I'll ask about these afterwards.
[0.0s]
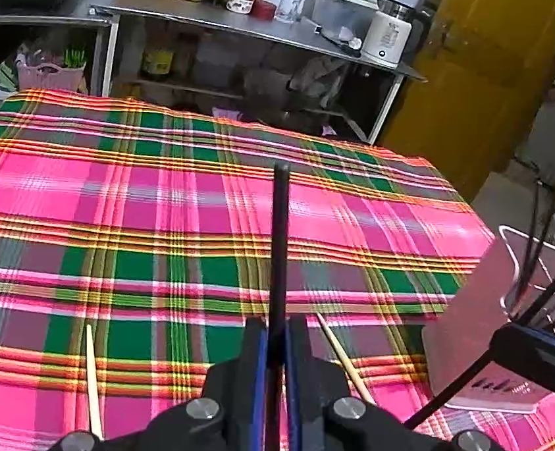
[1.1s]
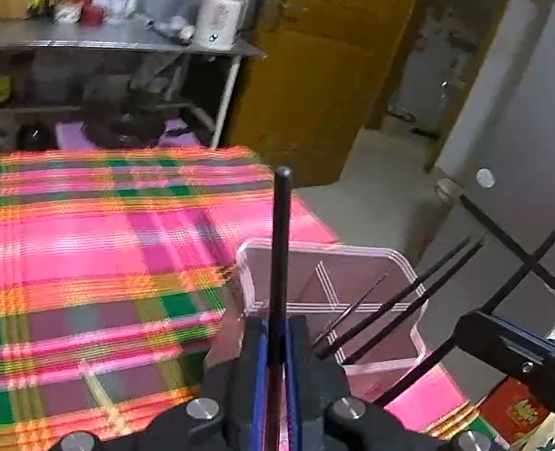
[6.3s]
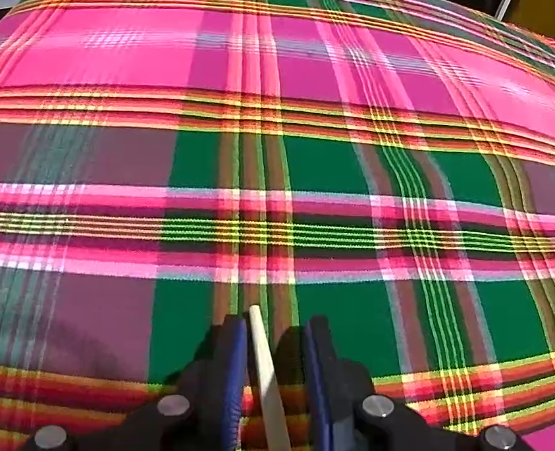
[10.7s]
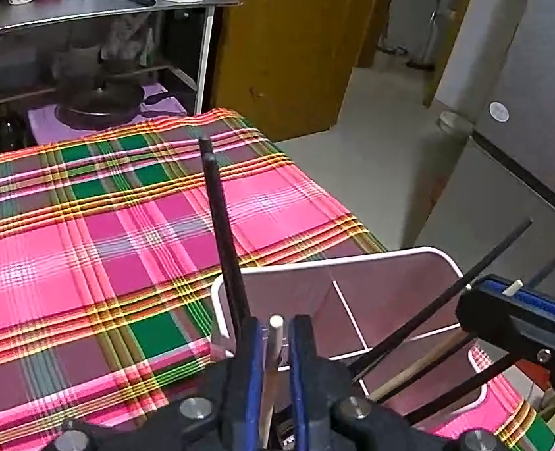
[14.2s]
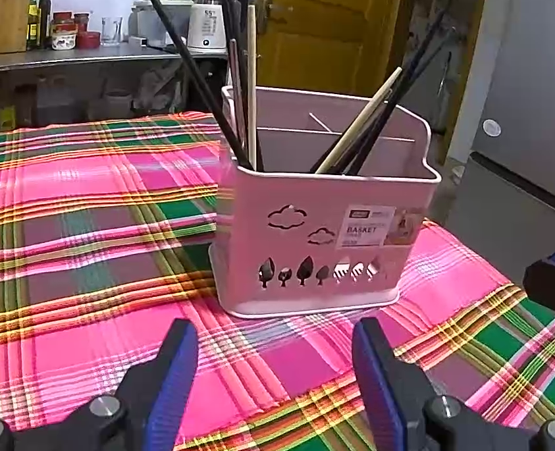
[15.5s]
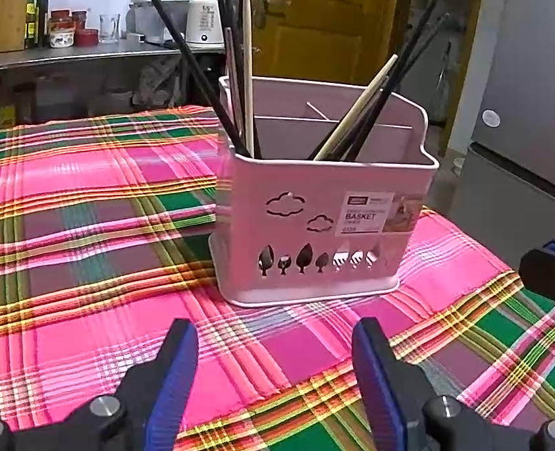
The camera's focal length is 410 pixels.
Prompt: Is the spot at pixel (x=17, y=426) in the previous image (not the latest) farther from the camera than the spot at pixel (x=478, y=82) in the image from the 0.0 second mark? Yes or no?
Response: No

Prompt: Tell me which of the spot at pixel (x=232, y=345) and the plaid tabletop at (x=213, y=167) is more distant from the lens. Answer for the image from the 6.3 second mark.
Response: plaid tabletop at (x=213, y=167)

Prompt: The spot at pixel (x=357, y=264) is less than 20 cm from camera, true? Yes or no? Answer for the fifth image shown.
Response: No

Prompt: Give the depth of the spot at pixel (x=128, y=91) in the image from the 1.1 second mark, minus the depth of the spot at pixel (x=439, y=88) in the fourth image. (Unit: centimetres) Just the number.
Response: -126.9

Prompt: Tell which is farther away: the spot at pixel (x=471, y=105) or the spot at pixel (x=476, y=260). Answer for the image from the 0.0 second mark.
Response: spot at pixel (x=471, y=105)

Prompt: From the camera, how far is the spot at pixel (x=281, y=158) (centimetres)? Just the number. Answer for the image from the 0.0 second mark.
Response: 57.1

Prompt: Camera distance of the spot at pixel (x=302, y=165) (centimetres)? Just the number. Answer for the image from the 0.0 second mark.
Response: 57.6

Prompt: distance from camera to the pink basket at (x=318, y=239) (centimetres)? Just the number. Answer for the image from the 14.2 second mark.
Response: 26.5

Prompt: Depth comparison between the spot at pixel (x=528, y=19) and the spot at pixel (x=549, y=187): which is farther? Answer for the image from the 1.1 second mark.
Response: spot at pixel (x=528, y=19)

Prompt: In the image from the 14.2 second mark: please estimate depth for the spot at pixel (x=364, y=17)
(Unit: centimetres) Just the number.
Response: 176.5

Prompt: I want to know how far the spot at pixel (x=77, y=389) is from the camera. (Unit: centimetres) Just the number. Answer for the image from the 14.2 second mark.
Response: 19.9

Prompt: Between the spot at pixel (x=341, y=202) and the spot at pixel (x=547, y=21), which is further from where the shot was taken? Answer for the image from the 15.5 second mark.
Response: spot at pixel (x=547, y=21)

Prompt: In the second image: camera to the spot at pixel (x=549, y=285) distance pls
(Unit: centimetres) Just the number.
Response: 92.4

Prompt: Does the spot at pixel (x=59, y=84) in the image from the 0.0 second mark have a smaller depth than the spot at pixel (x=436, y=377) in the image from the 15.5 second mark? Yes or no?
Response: No

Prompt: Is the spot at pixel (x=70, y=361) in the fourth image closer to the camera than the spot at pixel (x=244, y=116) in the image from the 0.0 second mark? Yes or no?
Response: Yes

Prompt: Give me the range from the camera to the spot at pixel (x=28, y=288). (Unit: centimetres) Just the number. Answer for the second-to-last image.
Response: 25.9

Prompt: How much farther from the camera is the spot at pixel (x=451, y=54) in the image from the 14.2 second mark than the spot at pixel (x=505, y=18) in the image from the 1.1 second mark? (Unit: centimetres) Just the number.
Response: 137.1

